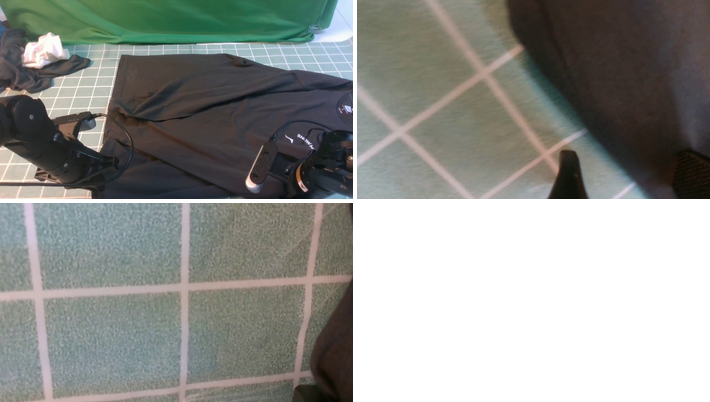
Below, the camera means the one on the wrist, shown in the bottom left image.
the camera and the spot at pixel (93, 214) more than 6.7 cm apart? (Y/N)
Y
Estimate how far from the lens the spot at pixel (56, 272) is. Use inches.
4.9 in
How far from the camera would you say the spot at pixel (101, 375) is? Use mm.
139 mm
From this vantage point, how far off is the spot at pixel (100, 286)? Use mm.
130 mm
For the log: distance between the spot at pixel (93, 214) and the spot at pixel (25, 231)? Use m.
0.021 m
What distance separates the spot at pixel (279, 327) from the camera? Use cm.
15.0 cm
